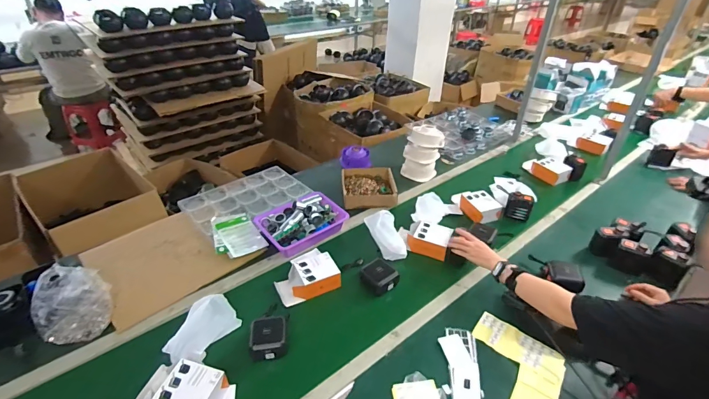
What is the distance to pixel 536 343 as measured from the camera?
0.946 m

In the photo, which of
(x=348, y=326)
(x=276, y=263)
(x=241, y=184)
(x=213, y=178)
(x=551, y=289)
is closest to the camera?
(x=551, y=289)

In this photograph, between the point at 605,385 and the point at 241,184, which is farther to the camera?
the point at 241,184

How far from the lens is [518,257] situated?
1201 mm

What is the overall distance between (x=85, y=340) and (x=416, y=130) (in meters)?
1.320

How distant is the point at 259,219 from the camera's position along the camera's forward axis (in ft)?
4.150

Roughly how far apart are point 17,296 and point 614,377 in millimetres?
1553

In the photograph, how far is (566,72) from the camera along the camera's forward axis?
7.936 feet

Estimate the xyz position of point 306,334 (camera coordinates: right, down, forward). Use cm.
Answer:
(-12.8, 36.2, 96.7)

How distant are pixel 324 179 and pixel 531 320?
1024 mm

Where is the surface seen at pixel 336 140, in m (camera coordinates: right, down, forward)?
(-0.116, -0.376, 2.295)

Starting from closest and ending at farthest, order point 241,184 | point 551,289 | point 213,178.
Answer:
point 551,289, point 241,184, point 213,178

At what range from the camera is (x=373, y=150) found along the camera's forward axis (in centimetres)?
212.0

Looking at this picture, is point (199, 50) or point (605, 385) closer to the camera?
point (605, 385)

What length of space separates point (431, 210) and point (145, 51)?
2141 mm

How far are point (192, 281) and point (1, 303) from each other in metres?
0.473

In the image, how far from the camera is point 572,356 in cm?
90.1

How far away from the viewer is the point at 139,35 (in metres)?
2.315

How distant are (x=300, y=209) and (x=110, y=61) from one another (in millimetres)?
1945

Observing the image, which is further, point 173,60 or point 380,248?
point 173,60

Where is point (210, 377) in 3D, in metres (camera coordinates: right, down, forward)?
(-0.315, 0.390, 0.790)

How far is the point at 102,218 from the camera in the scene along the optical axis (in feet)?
4.816

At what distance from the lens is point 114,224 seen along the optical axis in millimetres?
1489
